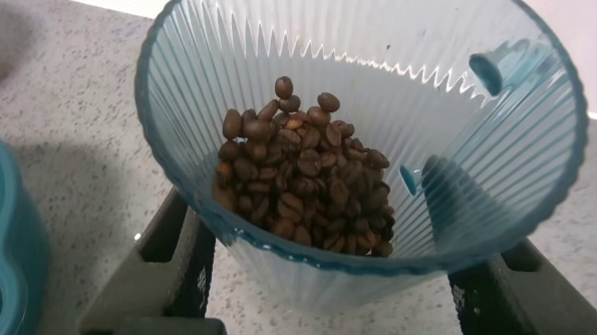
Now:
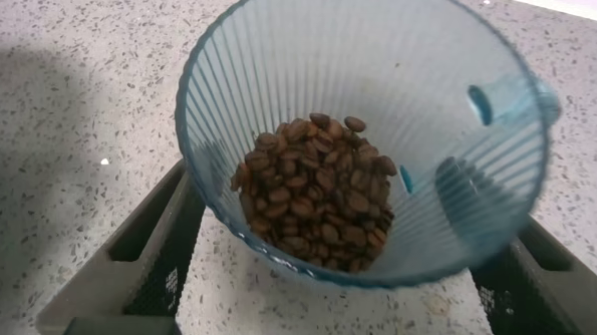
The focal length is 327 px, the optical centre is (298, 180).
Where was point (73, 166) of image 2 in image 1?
[113, 242]
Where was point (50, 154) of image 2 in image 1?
[94, 232]
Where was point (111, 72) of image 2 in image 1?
[139, 161]
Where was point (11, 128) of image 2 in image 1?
[63, 212]
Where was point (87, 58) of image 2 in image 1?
[119, 150]
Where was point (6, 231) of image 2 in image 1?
[64, 297]
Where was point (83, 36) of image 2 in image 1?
[115, 131]
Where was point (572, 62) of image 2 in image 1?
hidden
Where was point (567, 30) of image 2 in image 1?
hidden
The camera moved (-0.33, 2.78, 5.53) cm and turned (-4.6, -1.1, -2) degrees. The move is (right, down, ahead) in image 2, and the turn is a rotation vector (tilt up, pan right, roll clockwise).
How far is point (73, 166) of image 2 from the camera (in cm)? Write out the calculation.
Same point in image 1: (113, 242)
Lens distortion: small
Without the rotation = (113, 242) rotated by (4.6, 1.1, 2) degrees = (122, 208)
Disparity in x = 122 − 73 = 49 px
Pixels from centre = 122 − 298 = -176 px
Depth = (focal length × move right − pixels from centre × move ahead) / disparity = (327 × (-0.33) − (-176) × 5.53) / 49 = (-107.91 − (-973.28)) / 49 = 865.37 / 49 = 17.7 cm
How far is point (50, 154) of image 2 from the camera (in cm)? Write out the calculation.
Same point in image 1: (94, 232)
Lens distortion: small
Without the rotation = (94, 232) rotated by (4.6, 1.1, 2) degrees = (103, 198)
Disparity in x = 103 − 50 = 53 px
Pixels from centre = 103 − 298 = -195 px
Depth = (focal length × move right − pixels from centre × move ahead) / disparity = (327 × (-0.33) − (-195) × 5.53) / 53 = (-107.91 − (-1078.35)) / 53 = 970.44 / 53 = 18.3 cm
